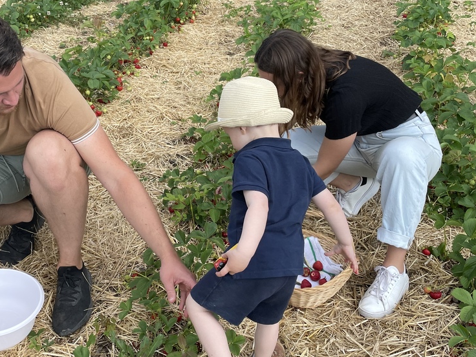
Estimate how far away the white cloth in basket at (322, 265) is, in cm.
284.0
